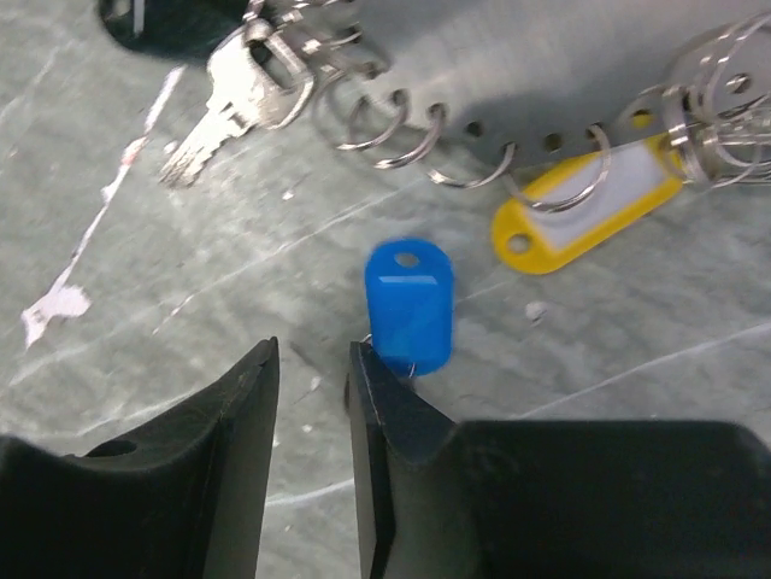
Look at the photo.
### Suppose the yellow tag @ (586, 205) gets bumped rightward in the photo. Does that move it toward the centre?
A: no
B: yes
A

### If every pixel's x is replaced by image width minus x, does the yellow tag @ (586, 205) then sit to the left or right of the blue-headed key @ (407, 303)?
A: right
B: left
B

